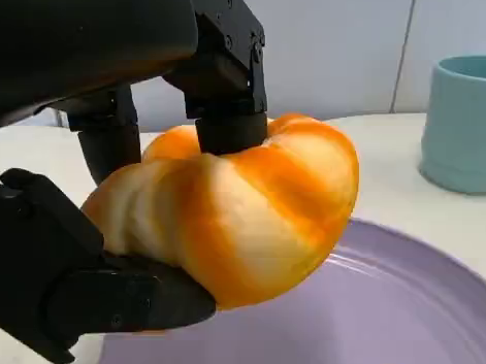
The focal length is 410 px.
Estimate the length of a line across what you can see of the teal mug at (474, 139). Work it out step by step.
Real size ≈ 11.2 cm
Edges: (474, 56), (474, 193)
Apparent size = 193 - 56 = 137 px
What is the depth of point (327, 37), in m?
0.41
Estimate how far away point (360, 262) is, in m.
0.24
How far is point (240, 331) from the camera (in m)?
0.21
